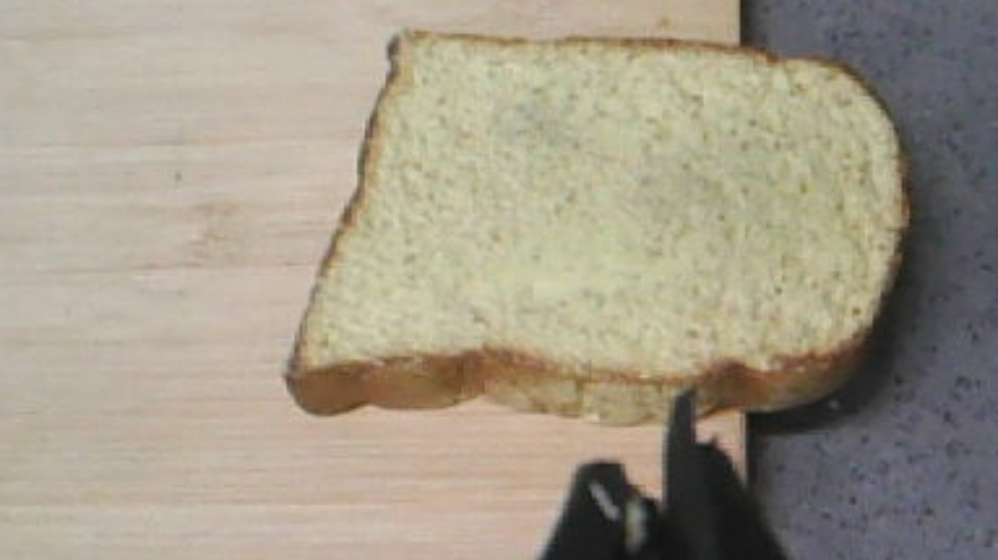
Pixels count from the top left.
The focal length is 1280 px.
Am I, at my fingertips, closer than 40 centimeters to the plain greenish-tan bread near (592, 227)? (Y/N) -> Y
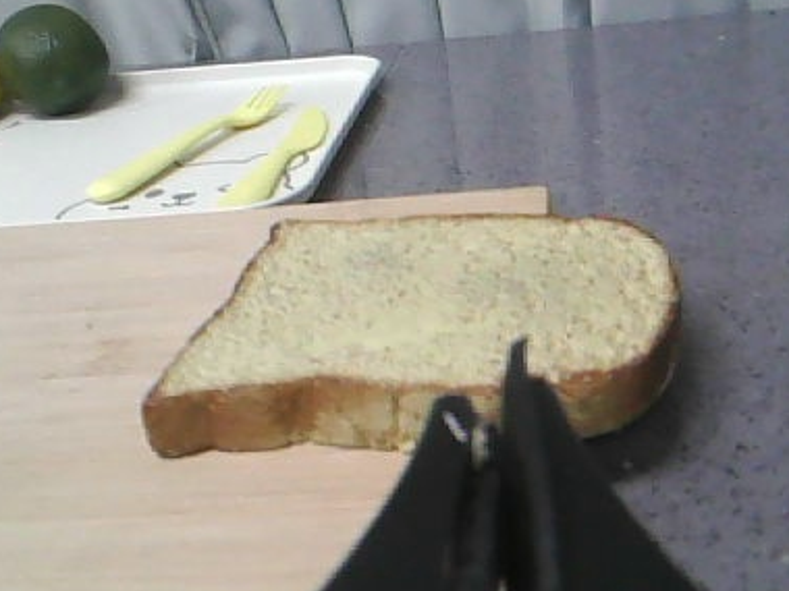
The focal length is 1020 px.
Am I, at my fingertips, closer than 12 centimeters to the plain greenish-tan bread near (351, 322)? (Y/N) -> N
